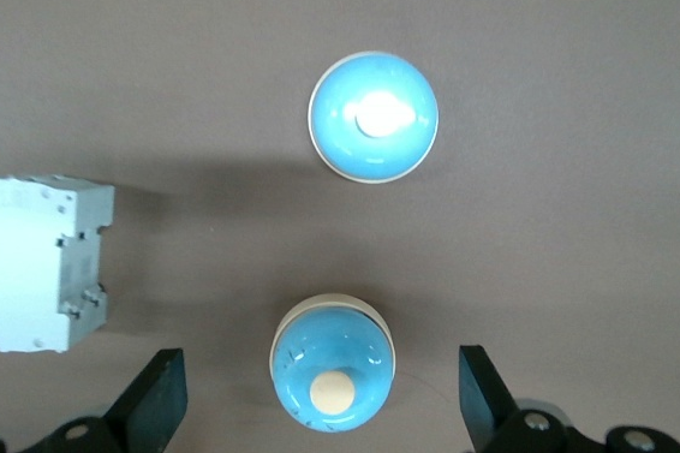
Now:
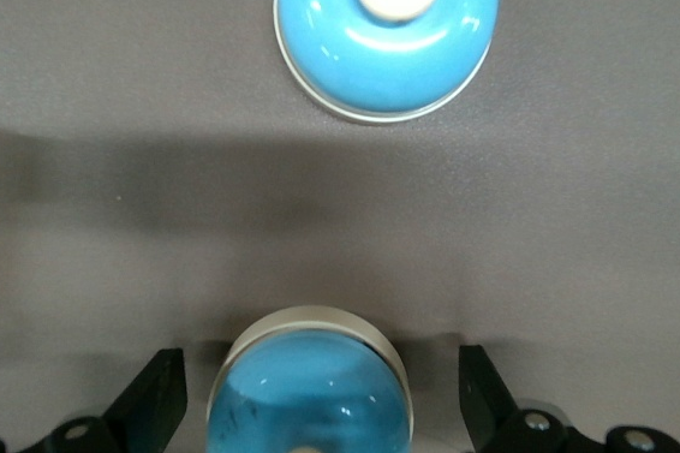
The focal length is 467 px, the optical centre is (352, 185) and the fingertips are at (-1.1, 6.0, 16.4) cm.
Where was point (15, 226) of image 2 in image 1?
[149, 247]
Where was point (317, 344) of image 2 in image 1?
[336, 315]
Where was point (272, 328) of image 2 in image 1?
[308, 307]
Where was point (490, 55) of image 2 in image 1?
[437, 139]
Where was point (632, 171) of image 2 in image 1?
[527, 206]
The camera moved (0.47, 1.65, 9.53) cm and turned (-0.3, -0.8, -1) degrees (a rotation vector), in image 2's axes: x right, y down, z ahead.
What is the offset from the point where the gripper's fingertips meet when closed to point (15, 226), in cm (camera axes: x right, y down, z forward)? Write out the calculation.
Same point in image 1: (149, 247)
Lens distortion: small
With the camera's turn undone = (149, 247) rotated by (0.3, 0.8, 1) degrees = (156, 241)
Disparity in x = 156 - 15 = 141 px
Pixels from centre = 156 - 352 = -196 px
Depth = (focal length × move right - pixels from centre × move ahead) / disparity = (467 × 0.47 - (-196) × 9.53) / 141 = (219.49 - (-1867.88)) / 141 = 2087.37 / 141 = 14.8 cm
Right of the camera ≈ -10.9 cm
Down from the camera ≈ 1.3 cm
Offset = (right, down, depth) - fingertips = (-10.9, 1.3, 14.8) - (-1.1, 6.0, 16.4) = (-9.8, -4.7, -1.6) cm
Is that point where the fingertips would close? no
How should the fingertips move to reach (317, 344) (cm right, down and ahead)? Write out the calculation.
Same point in image 1: (336, 315)
Lens distortion: small
With the camera's turn undone = (336, 315) rotated by (0.3, 0.8, 1) degrees = (340, 312)
Disparity in y = 312 - 344 = -32 px
Pixels from centre = 312 - 185 = 127 px
Depth = (focal length × move down - pixels from centre × move ahead) / disparity = (467 × 1.65 - 127 × 9.53) / (-32) = (770.55 - 1210.31) / (-32) = -439.76 / (-32) = 13.7 cm
Right of the camera = (x - centre x) × depth / focal length = (317 - 352) × 13.7 / 467 = -1.0 cm
Down from the camera = (y - centre y) × depth / focal length = (344 - 185) × 13.7 / 467 = 4.7 cm
Offset = (right, down, depth) - fingertips = (-1.0, 4.7, 13.7) - (-1.1, 6.0, 16.4) = (0.1, -1.3, -2.7) cm
Is that point where the fingertips would close? maybe
